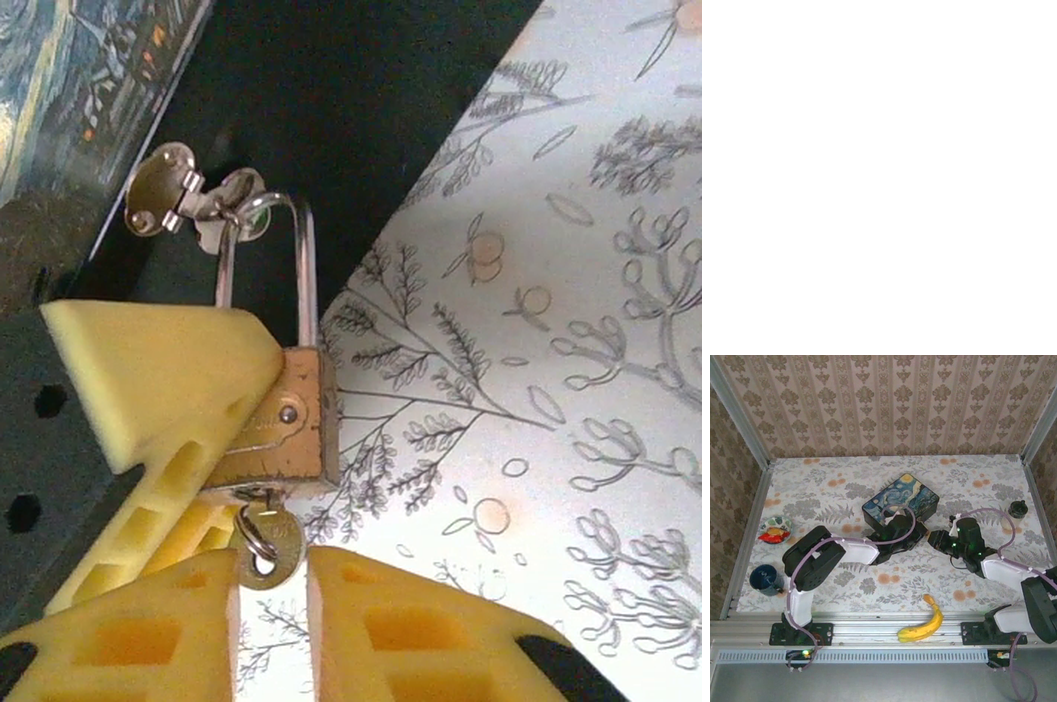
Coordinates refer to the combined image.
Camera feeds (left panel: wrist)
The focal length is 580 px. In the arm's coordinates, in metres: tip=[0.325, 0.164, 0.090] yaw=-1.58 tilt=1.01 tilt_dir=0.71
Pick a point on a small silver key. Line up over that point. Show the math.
Small silver key: at (269, 549)
Going straight down, the gripper lands at: (491, 547)
Offset right in the image ≈ -0.008 m
Offset up in the image ≈ 0.003 m
Image right, in the arm's axes = (cos(yaw), sin(yaw)) = (cos(-1.58), sin(-1.58)) = (-0.009, -1.000)
Image up, in the arm's axes = (-sin(yaw), cos(yaw)) = (1.000, -0.009)
Move = offset right * image right + offset up * image up = -0.008 * (-0.009, -1.000) + 0.003 * (1.000, -0.009) = (0.003, 0.008) m
Goal = tip + move = (0.325, 0.164) + (0.003, 0.008) = (0.328, 0.172) m
Distance to move = sqrt(0.003^2 + 0.008^2) = 0.009 m
Lined up to begin with (within 0.02 m)? 0.009 < 0.02, so yes
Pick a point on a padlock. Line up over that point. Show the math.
Padlock: at (292, 424)
Going straight down, the gripper lands at: (491, 547)
Offset right in the image ≈ 0.000 m
Offset up in the image ≈ 0.025 m
Image right, in the arm's axes = (cos(yaw), sin(yaw)) = (cos(-1.58), sin(-1.58)) = (-0.009, -1.000)
Image up, in the arm's axes = (-sin(yaw), cos(yaw)) = (1.000, -0.009)
Move = offset right * image right + offset up * image up = 0.000 * (-0.009, -1.000) + 0.025 * (1.000, -0.009) = (0.025, 0.000) m
Goal = tip + move = (0.325, 0.164) + (0.025, 0.000) = (0.350, 0.164) m
Distance to move = sqrt(0.025^2 + 0.000^2) = 0.025 m
Lined up to begin with (within 0.02 m)? 0.025 >= 0.02, so no
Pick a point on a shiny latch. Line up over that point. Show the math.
Shiny latch: at (175, 195)
Going straight down, the gripper lands at: (491, 547)
Offset right in the image ≈ -0.024 m
Offset up in the image ≈ 0.077 m
Image right, in the arm's axes = (cos(yaw), sin(yaw)) = (cos(-1.58), sin(-1.58)) = (-0.009, -1.000)
Image up, in the arm's axes = (-sin(yaw), cos(yaw)) = (1.000, -0.009)
Move = offset right * image right + offset up * image up = -0.024 * (-0.009, -1.000) + 0.077 * (1.000, -0.009) = (0.077, 0.023) m
Goal = tip + move = (0.325, 0.164) + (0.077, 0.023) = (0.402, 0.187) m
Distance to move = sqrt(0.077^2 + 0.023^2) = 0.080 m
Lined up to begin with (within 0.02 m)? 0.080 >= 0.02, so no
